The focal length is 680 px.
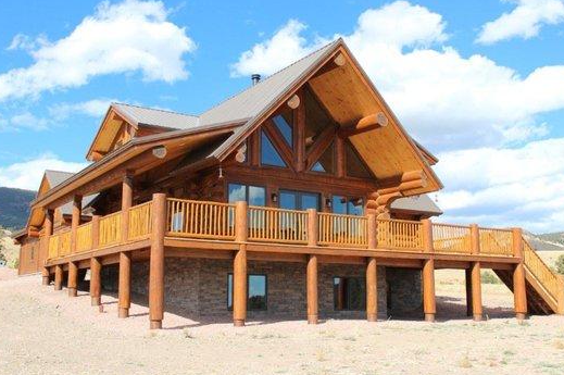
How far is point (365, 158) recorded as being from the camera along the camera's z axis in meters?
25.5

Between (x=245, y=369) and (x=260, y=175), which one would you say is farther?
(x=260, y=175)

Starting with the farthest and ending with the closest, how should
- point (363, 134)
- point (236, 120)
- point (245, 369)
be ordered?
point (363, 134), point (236, 120), point (245, 369)

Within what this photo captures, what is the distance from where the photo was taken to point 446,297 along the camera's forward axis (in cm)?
3699

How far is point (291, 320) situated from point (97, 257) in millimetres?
6546

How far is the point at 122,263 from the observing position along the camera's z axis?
64.0 feet

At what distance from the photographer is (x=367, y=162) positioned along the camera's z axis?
25.5 meters

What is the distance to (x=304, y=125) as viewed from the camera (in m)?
24.0

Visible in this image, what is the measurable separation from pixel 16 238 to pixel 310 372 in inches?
1469

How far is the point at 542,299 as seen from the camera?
25864 mm

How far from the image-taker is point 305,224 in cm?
2091

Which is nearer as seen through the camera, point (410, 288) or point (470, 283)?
point (470, 283)

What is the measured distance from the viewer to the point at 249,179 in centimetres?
2248

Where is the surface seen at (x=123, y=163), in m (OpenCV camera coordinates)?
(-4.77, -0.72, 20.29)

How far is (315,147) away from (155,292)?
9.18 meters

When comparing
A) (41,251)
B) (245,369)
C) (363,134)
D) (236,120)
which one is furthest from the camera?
(41,251)

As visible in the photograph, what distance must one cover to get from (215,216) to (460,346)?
732 cm

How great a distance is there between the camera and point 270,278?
2251 centimetres

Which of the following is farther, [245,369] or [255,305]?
[255,305]

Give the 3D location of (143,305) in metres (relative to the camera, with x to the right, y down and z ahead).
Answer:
(-4.52, 3.88, 22.18)

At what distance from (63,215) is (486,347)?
2303cm

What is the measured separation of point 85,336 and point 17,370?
5.10 metres

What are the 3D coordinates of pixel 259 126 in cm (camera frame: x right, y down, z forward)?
(-73, -195, 2158)
